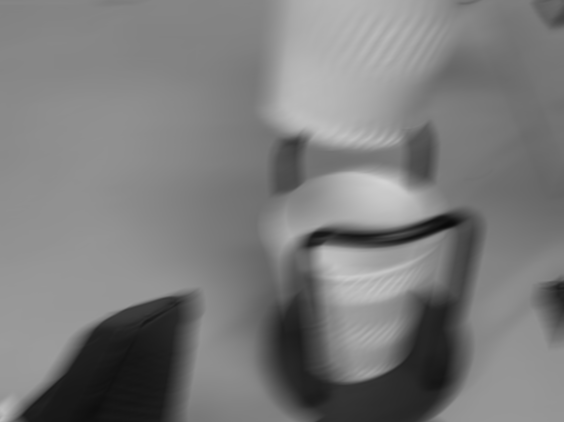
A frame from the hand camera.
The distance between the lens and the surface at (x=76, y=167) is 43.2 centimetres.
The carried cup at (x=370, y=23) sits 17.8 centimetres from the camera.
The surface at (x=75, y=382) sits 6.7 centimetres from the camera.
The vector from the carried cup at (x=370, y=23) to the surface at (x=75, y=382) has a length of 14.8 centimetres.
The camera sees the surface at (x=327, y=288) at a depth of 22.4 centimetres.
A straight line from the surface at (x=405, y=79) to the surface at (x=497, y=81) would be 33.4 centimetres long.
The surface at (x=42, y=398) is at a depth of 6.6 centimetres.
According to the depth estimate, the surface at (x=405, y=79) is 19.1 centimetres from the camera.
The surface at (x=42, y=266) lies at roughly 36.0 centimetres from the camera.
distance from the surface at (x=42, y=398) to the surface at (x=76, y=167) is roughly 39.3 centimetres
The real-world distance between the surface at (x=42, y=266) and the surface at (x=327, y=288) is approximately 22.2 centimetres.
